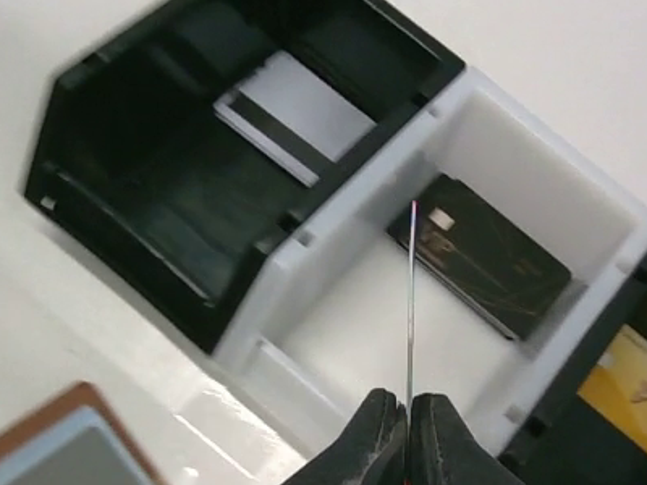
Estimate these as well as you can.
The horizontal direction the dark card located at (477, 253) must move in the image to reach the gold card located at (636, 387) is right.
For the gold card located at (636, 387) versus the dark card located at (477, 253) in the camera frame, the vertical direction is down.
